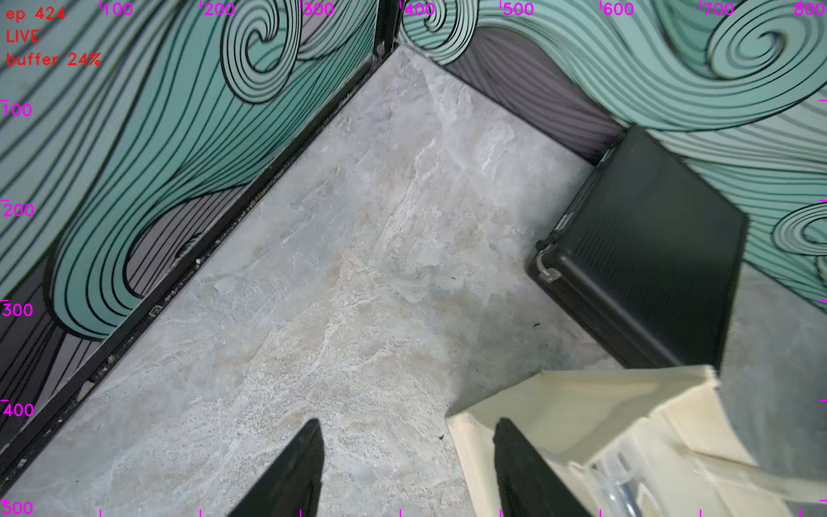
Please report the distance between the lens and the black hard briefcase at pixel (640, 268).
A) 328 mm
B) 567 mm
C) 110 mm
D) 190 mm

A) 328 mm

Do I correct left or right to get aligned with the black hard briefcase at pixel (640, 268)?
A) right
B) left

A) right

